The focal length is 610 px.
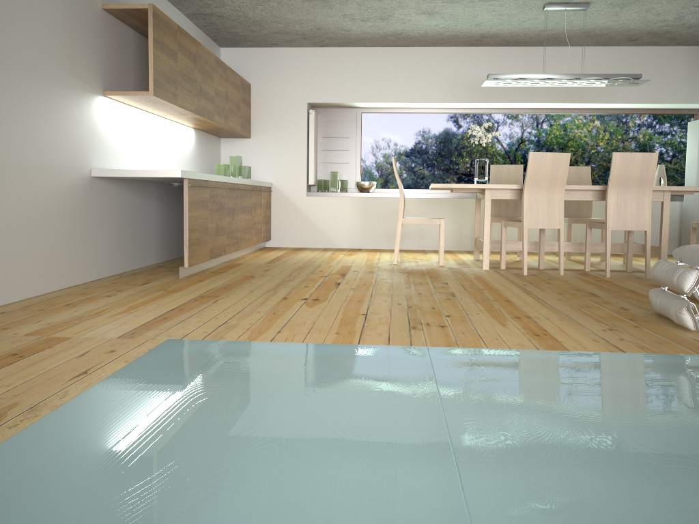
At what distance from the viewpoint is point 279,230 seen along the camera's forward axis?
7.56 metres

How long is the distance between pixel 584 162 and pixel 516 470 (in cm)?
697

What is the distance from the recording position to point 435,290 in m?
4.09

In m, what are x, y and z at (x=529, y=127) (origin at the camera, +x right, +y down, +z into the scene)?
(2.28, -1.47, 7.68)

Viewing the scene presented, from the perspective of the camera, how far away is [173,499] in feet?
4.01

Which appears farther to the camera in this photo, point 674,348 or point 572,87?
point 572,87

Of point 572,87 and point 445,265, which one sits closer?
point 445,265

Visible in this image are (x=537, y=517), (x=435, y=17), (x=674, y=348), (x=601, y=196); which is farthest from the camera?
(x=435, y=17)

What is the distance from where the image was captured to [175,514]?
3.82ft

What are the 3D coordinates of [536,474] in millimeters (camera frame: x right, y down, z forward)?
(420, 517, 1356)

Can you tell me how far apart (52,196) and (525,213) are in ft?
11.7

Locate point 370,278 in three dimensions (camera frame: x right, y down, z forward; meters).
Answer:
(0.16, 0.27, 4.67)

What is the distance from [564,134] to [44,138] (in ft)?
20.0

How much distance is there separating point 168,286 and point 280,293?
808 mm

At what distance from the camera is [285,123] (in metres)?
7.46

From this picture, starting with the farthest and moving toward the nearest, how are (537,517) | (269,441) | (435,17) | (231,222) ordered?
(435,17) → (231,222) → (269,441) → (537,517)

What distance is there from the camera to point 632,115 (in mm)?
7576

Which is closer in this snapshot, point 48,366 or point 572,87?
point 48,366

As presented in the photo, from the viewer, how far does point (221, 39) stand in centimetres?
705

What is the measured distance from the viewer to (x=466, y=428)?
1626 millimetres

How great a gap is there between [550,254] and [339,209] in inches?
101

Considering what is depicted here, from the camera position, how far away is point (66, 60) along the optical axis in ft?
13.0

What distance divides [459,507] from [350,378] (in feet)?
2.92
